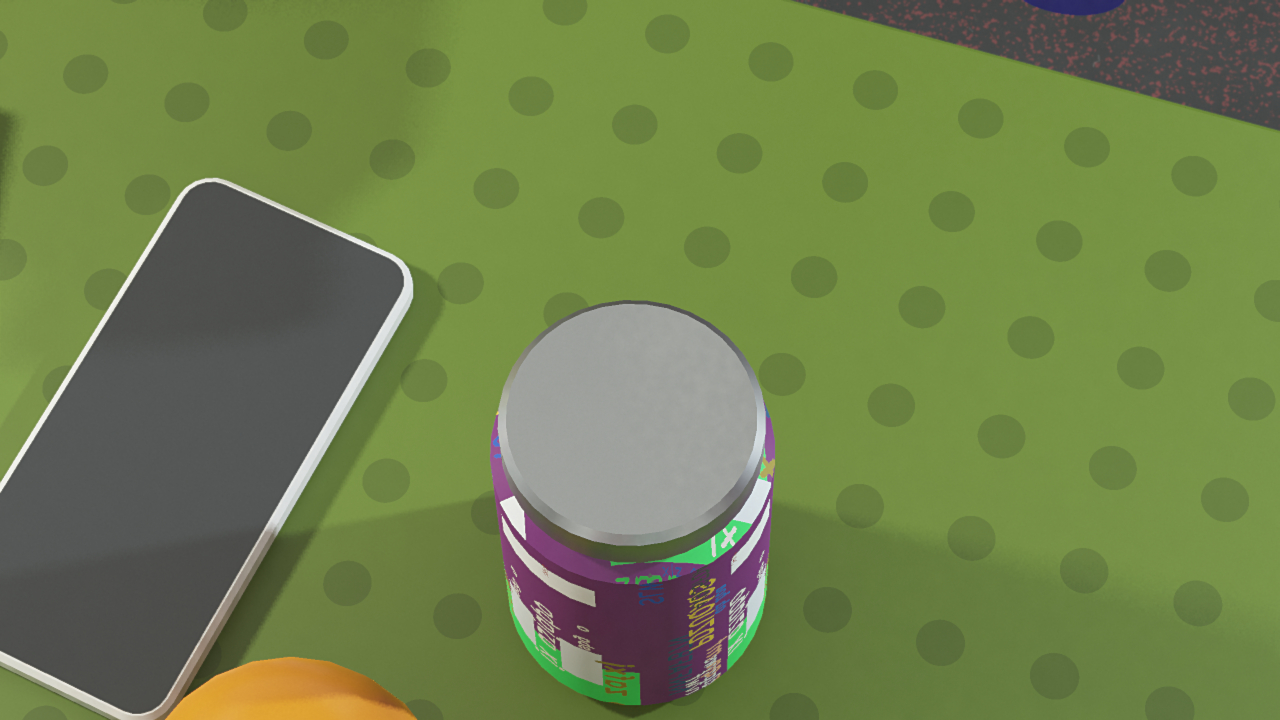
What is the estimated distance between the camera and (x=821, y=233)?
3.039 ft

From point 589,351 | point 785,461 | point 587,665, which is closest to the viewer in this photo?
point 589,351

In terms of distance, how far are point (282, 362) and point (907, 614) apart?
183 millimetres

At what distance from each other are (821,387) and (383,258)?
0.126m

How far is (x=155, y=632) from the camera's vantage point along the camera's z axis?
0.870 m

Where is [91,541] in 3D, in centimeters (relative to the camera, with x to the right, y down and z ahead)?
(-14.6, 4.8, 88.1)

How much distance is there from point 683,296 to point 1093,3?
0.161 meters

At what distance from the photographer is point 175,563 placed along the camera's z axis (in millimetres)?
878

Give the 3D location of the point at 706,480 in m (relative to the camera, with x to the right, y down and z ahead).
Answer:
(0.016, 0.028, 0.771)

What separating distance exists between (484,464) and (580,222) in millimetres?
78

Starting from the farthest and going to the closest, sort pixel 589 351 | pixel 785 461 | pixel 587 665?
1. pixel 785 461
2. pixel 587 665
3. pixel 589 351

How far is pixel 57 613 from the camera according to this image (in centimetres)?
87.3

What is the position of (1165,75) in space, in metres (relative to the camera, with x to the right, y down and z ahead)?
(0.322, -0.174, 2.023)

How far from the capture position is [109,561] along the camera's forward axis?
2.883ft

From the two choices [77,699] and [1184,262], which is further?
[1184,262]

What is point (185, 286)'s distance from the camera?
91.2 centimetres

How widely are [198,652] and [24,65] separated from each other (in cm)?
19.2

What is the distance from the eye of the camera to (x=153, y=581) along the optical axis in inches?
34.50

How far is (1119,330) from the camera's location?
2.995 feet

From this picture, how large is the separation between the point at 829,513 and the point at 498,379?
99mm

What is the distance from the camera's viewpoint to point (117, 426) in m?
0.895

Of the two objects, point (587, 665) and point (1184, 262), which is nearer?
point (587, 665)

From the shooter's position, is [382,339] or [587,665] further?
[382,339]
